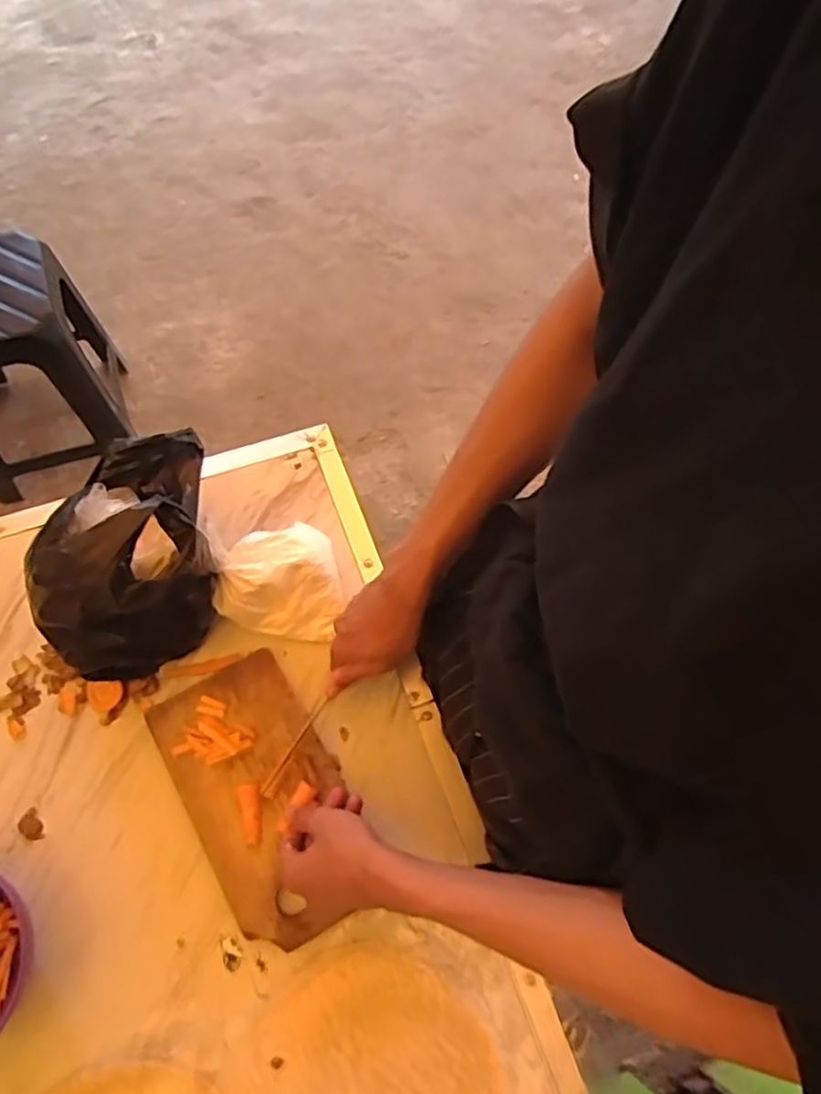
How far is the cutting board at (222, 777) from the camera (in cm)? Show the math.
Edge pixels: (205, 678), (321, 930)
Real size ≈ 25.3 cm
Apparent size = √((321 − 205)² + (930 − 678)²) = 277 px
Focal length ≈ 690 px
Distance from the camera = focal length × real size ÷ apparent size = 690 × 25.3 ÷ 277 = 63.0 cm
